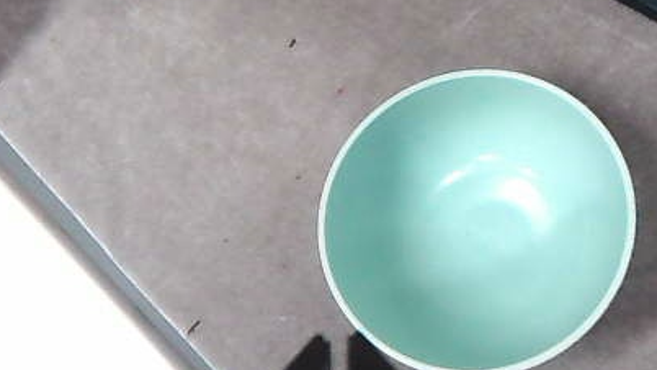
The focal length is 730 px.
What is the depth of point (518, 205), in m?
0.327
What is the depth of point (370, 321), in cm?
28.4
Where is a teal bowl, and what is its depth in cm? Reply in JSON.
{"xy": [476, 215], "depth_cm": 33.0}
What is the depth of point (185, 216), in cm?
39.1
